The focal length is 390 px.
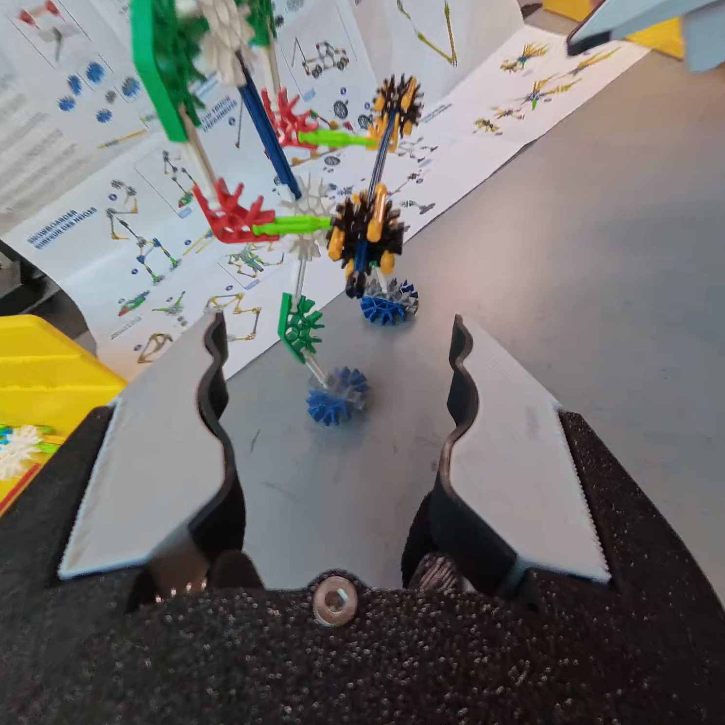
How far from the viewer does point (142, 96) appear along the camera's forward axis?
295 millimetres

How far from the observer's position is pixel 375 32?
380 millimetres

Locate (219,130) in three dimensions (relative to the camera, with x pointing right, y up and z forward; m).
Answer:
(-0.134, 0.215, 0.350)

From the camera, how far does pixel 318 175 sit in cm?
39.7

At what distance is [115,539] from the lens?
0.202 ft

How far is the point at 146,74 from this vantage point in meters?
0.097

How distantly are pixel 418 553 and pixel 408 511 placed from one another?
1.8 cm

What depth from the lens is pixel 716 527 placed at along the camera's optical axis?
15.3 centimetres

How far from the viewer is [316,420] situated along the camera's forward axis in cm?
22.0

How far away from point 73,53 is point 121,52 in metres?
0.032

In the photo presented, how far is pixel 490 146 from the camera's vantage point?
0.347 metres

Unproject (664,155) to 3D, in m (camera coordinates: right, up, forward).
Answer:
(0.207, 0.143, 0.279)

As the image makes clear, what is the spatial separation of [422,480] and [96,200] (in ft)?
1.189

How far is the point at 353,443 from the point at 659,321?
16.8 centimetres

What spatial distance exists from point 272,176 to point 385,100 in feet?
0.875

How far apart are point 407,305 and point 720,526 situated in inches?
6.80

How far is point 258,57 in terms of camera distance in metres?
0.337

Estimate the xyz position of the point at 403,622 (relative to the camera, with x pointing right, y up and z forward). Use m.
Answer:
(0.005, -0.033, 0.051)
